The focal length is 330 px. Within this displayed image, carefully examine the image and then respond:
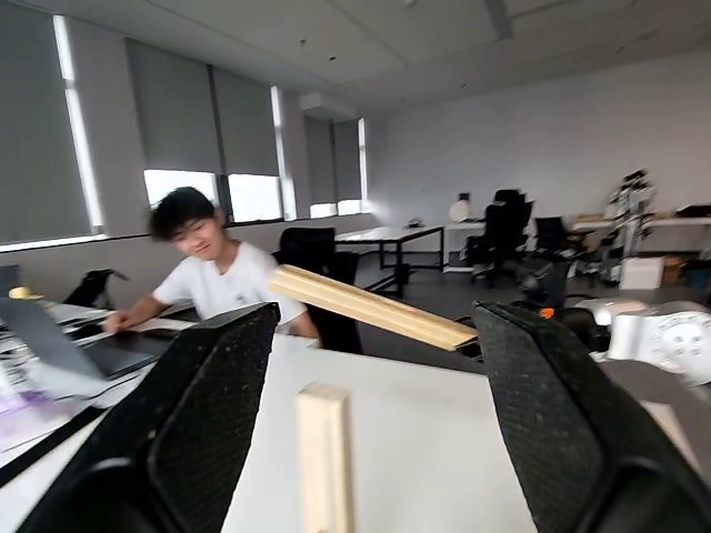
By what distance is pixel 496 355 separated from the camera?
8.3 centimetres

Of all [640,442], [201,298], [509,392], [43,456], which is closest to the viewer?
[640,442]

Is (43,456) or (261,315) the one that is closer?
(261,315)

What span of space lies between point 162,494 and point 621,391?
0.075 meters

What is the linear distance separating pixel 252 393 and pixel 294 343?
82.8cm

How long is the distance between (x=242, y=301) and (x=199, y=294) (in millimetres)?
192

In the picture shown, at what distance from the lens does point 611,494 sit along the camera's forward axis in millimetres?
49

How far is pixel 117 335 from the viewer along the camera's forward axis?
39.41 inches

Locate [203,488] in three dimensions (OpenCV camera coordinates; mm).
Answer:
(-29, 35, 60)

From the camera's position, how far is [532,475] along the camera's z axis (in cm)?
6.7

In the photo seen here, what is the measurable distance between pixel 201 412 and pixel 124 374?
91.5cm

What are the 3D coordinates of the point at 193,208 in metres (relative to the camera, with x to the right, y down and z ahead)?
(-0.535, -0.251, 1.048)

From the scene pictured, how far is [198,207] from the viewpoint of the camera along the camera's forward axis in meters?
1.058

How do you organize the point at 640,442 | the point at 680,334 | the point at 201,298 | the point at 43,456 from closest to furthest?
the point at 640,442, the point at 680,334, the point at 43,456, the point at 201,298

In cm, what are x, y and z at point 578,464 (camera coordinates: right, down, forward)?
(3.4, 2.9, 5.5)

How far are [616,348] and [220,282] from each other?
1.073m

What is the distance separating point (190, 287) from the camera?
1.189 metres

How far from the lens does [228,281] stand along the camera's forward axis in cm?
111.4

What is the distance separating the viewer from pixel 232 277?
1.107m

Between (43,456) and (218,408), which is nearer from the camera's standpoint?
(218,408)

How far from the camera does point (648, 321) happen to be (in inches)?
14.21
